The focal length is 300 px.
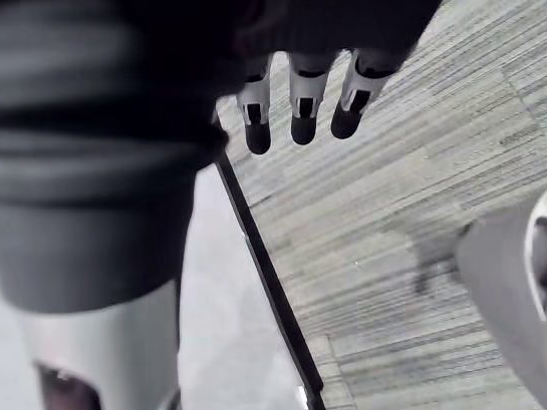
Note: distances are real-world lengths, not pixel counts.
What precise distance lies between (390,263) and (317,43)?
0.601 meters

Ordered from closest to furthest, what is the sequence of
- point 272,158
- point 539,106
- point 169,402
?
1. point 169,402
2. point 539,106
3. point 272,158

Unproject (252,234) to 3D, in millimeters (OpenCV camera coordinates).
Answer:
(-53, 72, 750)

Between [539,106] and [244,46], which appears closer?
[244,46]

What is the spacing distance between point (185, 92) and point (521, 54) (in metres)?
0.681

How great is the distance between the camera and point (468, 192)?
21.73 inches

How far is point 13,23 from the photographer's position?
42mm

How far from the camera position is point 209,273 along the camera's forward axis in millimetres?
649

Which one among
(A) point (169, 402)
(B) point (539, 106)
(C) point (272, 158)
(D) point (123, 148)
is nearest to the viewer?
(D) point (123, 148)

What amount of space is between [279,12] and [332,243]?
2.039 feet

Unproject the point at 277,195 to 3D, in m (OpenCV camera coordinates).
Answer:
(0.008, -0.021, 0.720)

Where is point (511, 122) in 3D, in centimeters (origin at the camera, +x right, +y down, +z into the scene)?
(40.6, -14.1, 52.6)

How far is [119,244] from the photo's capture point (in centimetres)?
5.9

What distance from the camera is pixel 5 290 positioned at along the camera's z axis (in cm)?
6.0

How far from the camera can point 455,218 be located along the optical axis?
559 mm

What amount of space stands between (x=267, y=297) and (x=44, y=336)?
69.7 centimetres

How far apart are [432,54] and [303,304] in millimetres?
569

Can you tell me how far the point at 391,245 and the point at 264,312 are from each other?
1.060 feet

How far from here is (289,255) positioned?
71.1cm

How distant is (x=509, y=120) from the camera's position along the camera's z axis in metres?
0.527

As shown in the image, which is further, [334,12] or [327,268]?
[327,268]

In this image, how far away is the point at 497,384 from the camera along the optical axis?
536mm

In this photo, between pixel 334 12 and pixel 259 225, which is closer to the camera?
pixel 334 12
